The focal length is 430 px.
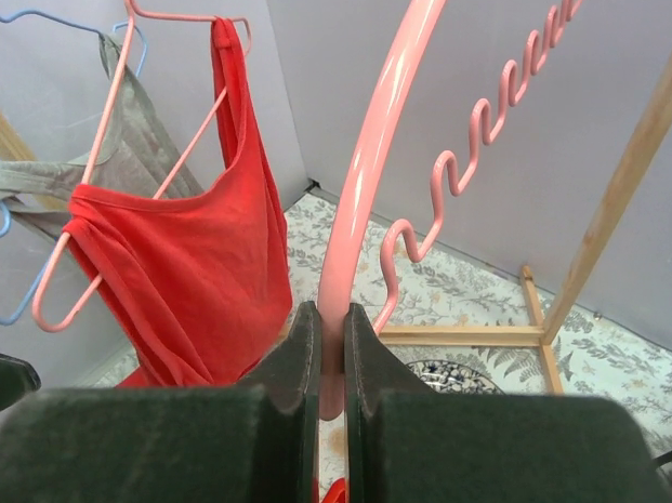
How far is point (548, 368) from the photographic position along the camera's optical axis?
574 mm

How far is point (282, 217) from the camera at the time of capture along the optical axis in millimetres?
569

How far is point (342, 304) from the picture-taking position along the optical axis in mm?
126

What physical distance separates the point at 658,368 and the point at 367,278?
44.2 cm

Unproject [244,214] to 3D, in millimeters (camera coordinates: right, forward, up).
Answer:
(-97, 449, 39)

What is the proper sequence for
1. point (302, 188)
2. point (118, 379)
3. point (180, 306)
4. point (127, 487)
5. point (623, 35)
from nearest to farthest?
point (127, 487) → point (180, 306) → point (623, 35) → point (118, 379) → point (302, 188)

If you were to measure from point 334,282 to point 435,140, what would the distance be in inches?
23.20

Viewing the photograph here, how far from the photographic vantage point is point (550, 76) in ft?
1.63

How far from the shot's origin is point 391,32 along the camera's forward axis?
0.60 m

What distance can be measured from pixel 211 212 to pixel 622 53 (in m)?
0.45

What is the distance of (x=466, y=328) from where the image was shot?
2.010ft

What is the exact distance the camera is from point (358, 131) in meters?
0.76

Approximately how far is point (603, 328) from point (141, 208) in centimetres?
64.5

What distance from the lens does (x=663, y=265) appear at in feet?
1.78

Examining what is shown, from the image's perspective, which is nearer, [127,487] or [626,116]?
[127,487]

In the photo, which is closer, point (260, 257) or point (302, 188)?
point (260, 257)

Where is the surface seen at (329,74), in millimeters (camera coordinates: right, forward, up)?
(-11, 718, 298)
